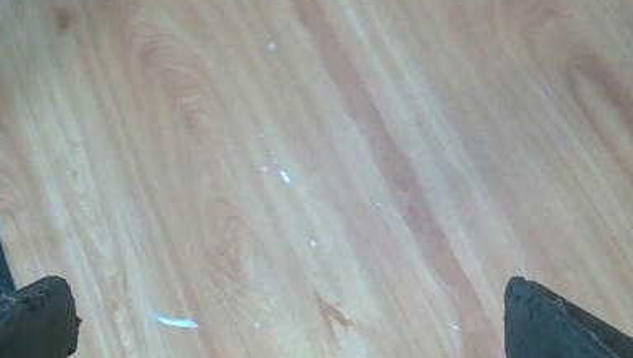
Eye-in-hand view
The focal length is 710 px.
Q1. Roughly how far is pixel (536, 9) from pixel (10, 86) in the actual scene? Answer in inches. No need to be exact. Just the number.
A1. 13

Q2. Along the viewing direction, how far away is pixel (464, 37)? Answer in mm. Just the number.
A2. 330

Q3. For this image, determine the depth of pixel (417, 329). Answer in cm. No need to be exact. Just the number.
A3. 33

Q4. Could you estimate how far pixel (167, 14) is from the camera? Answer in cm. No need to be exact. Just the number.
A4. 42

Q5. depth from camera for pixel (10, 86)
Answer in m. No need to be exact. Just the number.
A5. 0.48

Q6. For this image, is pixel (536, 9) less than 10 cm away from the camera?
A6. Nope.

